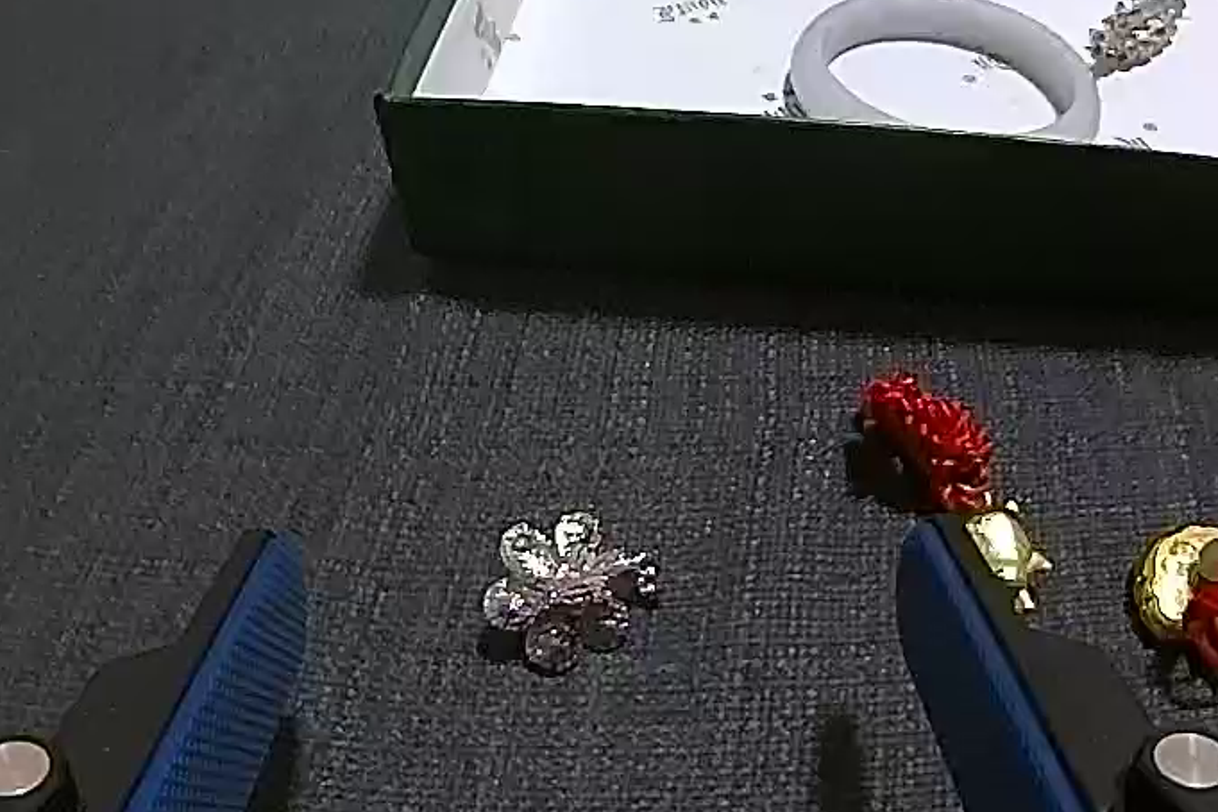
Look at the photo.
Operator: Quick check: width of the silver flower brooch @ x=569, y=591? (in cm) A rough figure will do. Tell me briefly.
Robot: The real-world width of the silver flower brooch @ x=569, y=591 is close to 2 centimeters.
